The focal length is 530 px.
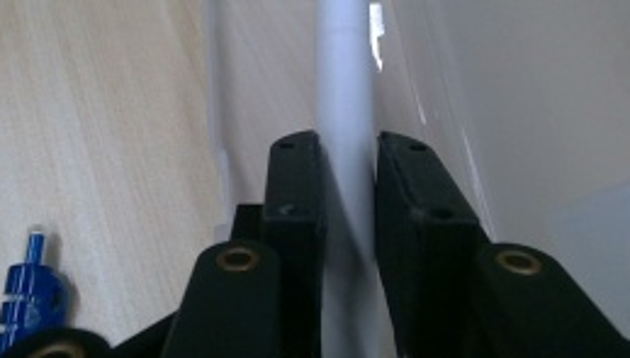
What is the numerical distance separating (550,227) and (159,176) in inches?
4.39

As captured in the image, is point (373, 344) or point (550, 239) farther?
point (550, 239)

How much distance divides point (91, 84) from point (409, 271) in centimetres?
13.9

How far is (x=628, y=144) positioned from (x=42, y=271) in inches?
5.73

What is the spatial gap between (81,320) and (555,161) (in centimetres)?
13.2

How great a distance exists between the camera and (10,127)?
16.4cm

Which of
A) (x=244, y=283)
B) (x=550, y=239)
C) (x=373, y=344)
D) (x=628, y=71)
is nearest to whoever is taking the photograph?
(x=244, y=283)

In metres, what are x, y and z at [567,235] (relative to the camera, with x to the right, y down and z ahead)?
(0.059, 0.013, 0.127)

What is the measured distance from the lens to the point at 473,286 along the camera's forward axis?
6.9cm

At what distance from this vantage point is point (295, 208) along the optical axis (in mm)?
73

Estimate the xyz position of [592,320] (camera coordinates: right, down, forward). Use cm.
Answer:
(3.0, 1.5, 5.9)

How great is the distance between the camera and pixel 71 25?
0.582 ft

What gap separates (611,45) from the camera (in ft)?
0.362

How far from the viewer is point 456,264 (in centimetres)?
7.1

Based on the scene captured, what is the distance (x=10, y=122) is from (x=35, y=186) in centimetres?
2.4

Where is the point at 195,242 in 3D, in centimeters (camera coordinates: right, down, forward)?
(-3.6, 1.9, 15.9)

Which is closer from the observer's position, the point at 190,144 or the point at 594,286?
the point at 594,286

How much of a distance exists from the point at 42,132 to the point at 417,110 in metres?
0.123

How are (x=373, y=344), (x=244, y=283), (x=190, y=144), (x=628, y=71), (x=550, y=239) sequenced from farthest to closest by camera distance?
(x=190, y=144) > (x=550, y=239) > (x=628, y=71) > (x=373, y=344) > (x=244, y=283)

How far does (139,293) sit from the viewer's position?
0.502 feet

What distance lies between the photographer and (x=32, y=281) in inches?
5.58

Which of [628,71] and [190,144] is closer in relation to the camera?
[628,71]

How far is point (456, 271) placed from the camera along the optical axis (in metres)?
0.071
